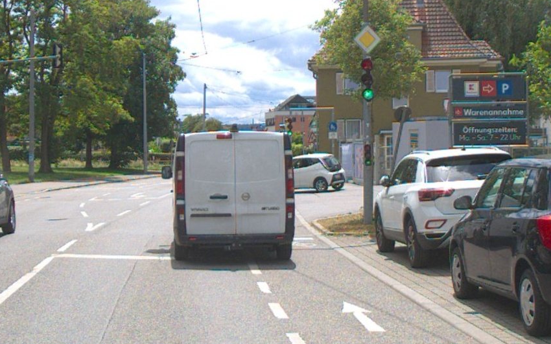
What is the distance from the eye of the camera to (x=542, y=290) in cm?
916

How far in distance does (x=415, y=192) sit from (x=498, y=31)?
62.3 metres

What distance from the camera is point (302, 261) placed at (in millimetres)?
16088

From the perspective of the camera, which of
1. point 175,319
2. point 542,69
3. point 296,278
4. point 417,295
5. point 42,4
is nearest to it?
point 175,319

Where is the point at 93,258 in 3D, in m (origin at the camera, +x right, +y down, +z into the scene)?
(-2.83, 1.27, 16.08)

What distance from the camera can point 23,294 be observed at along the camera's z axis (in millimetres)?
11639

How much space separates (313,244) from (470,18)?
2411 inches

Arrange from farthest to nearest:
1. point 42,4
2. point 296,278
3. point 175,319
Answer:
point 42,4 > point 296,278 > point 175,319

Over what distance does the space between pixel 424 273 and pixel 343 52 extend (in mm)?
9452

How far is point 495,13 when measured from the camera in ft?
244

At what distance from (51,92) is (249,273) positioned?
6101 cm

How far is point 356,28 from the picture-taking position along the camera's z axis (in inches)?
917

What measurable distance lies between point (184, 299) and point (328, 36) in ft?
42.4

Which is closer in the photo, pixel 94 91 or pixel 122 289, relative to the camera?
pixel 122 289

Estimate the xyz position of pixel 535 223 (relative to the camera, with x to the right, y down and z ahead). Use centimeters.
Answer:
(221, 42, 914)

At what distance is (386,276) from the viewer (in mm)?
13679

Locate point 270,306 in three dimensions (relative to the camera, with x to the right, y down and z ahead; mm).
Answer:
(-59, 1368, 11229)

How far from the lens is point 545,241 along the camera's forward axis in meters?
9.01

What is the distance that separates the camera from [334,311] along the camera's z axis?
11.0 m

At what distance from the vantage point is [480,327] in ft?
31.9

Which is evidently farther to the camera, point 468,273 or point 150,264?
point 150,264

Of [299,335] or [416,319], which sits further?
[416,319]

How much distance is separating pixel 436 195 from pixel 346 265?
1.90 meters
